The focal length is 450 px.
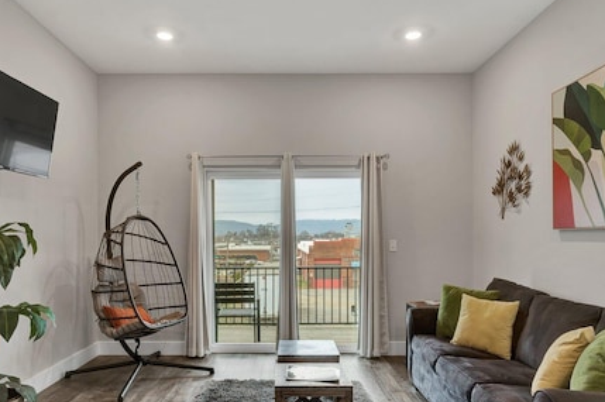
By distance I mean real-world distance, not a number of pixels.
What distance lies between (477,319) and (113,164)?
3.73m

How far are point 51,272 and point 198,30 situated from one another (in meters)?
2.38

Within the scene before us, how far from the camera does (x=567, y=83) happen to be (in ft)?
10.6

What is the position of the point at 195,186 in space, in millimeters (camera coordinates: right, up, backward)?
(-1100, 136, -4531)

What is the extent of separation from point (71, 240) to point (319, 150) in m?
2.58

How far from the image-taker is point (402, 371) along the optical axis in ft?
13.3

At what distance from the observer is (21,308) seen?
2535 millimetres

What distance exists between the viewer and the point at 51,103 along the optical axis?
10.7 feet

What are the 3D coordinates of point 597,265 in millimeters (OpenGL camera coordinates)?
(1829, -412, -2855)

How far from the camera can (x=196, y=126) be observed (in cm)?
469

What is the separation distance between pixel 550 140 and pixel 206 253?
10.6 feet

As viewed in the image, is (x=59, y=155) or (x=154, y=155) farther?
(x=154, y=155)

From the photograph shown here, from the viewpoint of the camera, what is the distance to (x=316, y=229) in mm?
4793

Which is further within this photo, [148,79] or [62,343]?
[148,79]

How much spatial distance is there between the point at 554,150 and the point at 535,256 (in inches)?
32.7

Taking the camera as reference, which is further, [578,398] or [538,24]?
[538,24]

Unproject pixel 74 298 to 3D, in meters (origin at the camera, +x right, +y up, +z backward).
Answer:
(-2.15, -0.92, -4.04)

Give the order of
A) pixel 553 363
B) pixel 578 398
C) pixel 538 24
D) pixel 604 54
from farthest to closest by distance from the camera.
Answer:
pixel 538 24
pixel 604 54
pixel 553 363
pixel 578 398

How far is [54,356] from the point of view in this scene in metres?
3.67

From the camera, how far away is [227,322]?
4.75 meters

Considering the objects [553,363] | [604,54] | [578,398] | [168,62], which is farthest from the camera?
[168,62]

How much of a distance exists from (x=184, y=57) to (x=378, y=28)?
1.79 metres

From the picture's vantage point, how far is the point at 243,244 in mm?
4786
